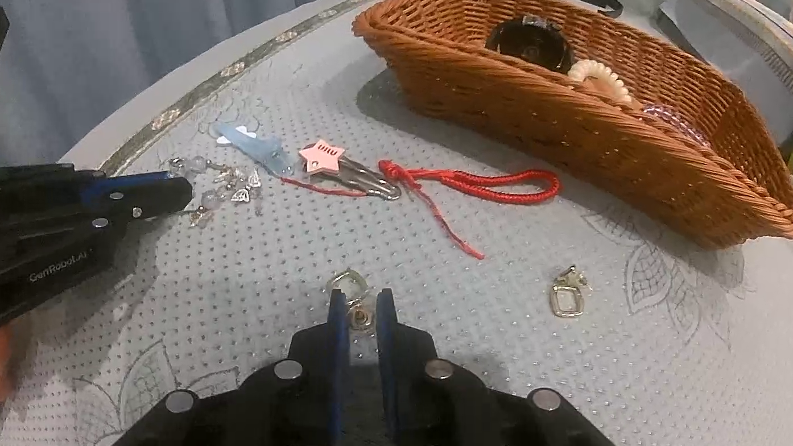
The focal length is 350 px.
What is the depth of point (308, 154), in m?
0.177
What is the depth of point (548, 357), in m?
0.111
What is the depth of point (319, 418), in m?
0.067
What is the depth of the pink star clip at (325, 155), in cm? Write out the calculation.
Real size ≈ 2.1 cm
Endpoints: (301, 157), (342, 155)
Apparent size = √((342 − 301)² + (157 − 155)²) = 41 px
Distance = focal length × real size / apparent size = 350 × 2.1 / 41 = 17.9 cm
